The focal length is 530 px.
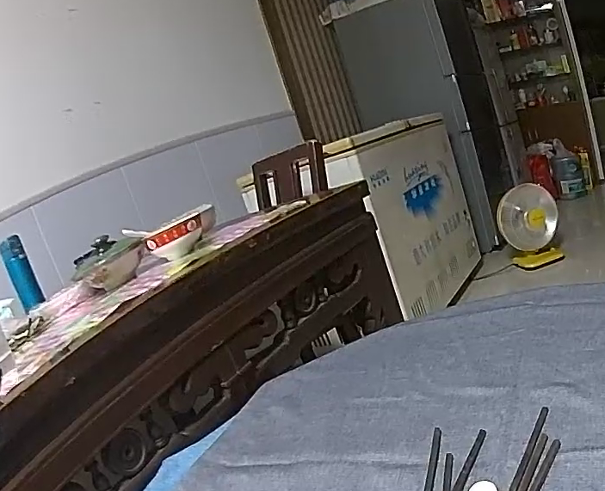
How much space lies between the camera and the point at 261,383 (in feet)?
2.566

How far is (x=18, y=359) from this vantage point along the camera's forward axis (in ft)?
2.237

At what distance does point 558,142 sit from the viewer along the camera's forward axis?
380.9 centimetres

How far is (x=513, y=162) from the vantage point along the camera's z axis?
3.404 m

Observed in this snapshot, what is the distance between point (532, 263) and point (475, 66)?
1.312 meters

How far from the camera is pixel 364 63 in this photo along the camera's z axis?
2909 mm

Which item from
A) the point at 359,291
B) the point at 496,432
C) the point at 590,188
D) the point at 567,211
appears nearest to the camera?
the point at 496,432

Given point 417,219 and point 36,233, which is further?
point 417,219

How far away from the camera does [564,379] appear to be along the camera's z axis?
0.469m

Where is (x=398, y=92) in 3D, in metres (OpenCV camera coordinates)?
(0.477, -0.871, 2.857)

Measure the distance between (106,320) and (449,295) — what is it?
192.0 cm

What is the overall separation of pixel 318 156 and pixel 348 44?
5.573 feet

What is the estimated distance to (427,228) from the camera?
7.292 ft

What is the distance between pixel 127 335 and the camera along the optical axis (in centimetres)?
61.5

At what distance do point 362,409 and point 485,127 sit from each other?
108.17 inches

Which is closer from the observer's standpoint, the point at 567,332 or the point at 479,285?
the point at 567,332

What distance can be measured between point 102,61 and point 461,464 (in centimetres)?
183.7

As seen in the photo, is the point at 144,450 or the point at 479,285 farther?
the point at 479,285

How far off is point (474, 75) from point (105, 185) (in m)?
2.182

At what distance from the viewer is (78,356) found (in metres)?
0.558

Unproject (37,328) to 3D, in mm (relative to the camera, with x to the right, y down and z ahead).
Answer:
(-506, 111, 913)

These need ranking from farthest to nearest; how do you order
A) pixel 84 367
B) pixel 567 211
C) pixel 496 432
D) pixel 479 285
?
pixel 567 211
pixel 479 285
pixel 84 367
pixel 496 432

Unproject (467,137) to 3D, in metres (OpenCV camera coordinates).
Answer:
(0.839, -0.616, 2.743)
